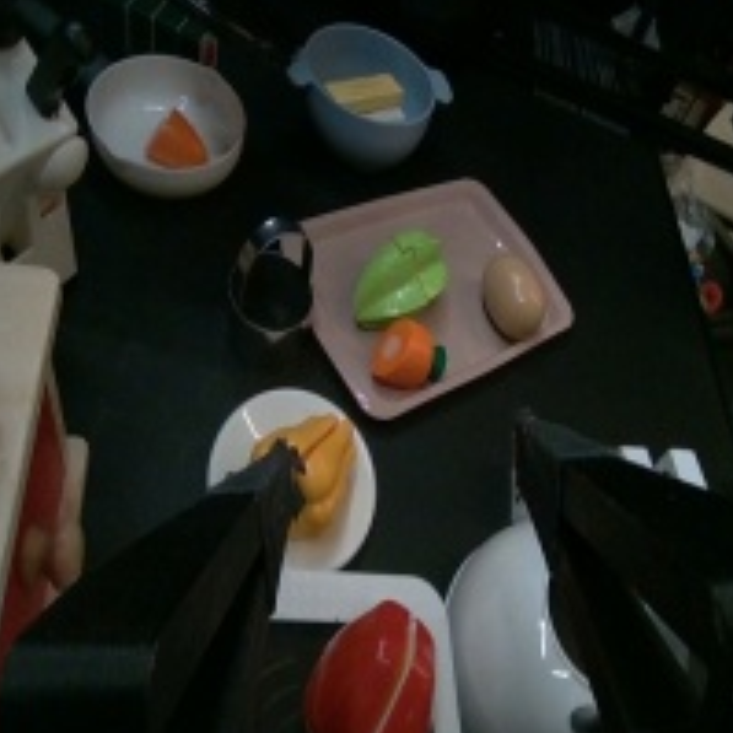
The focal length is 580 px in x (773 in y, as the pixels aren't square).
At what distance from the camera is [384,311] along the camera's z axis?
46.1 cm

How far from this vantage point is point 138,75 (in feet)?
1.74

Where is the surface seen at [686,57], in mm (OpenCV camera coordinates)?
(431, -313, 749)

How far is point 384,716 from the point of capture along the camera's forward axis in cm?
25.5

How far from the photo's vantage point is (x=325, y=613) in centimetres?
33.4

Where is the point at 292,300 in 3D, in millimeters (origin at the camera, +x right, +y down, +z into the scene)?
(-55, -37, 435)

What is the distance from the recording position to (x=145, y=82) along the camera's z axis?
20.98 inches

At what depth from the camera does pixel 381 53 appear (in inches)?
25.00

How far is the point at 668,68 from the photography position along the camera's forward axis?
2.481 feet

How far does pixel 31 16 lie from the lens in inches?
12.95

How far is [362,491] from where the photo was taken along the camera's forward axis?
38.6cm
